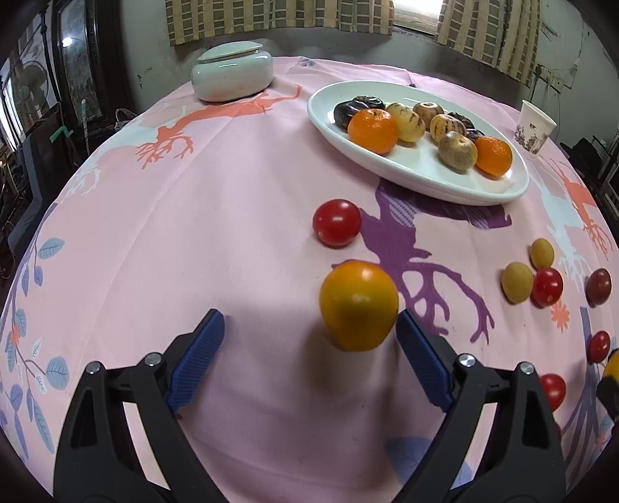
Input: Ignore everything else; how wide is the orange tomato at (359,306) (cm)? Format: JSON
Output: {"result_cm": 4}
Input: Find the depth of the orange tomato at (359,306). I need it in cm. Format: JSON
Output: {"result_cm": 9}
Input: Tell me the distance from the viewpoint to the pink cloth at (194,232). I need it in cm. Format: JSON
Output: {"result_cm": 15}
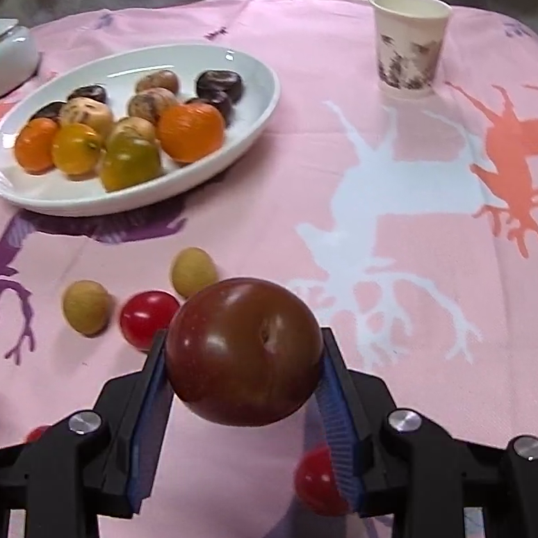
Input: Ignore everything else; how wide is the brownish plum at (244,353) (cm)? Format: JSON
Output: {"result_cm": 4}
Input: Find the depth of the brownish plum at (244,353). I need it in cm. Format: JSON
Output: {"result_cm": 9}
